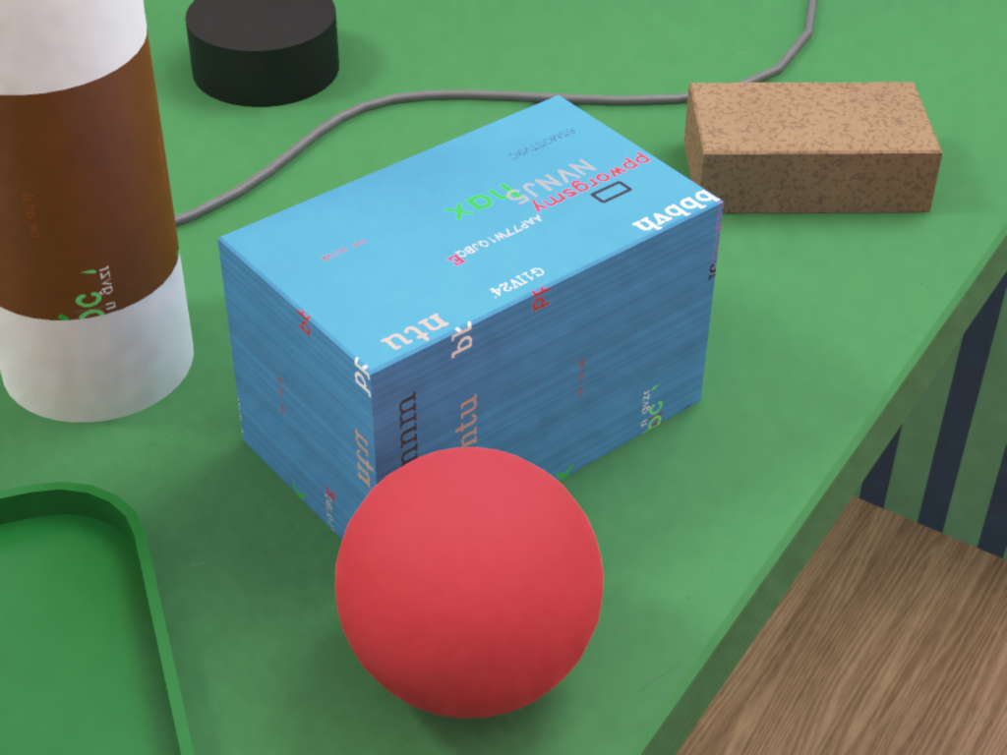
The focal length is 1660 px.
Tell me how far into the scene the ball located at <469, 583> sits, measured from the camera. The estimated depth of the ball located at <469, 583> from the camera is 38.1 centimetres.
Out of the box located at <812, 146> and the point at <87, 239>, which is closer in? In the comparison between the box located at <812, 146> and the point at <87, 239>, the closer to the camera is the point at <87, 239>.
What's the distance to the point at <722, 738> from the camera position? In this image, the depth of the point at <722, 738> is roughly 121.9 centimetres.
Along the viewing direction, how far away is the point at <295, 754>? The image puts the point at <295, 754> at a depth of 41.5 centimetres.
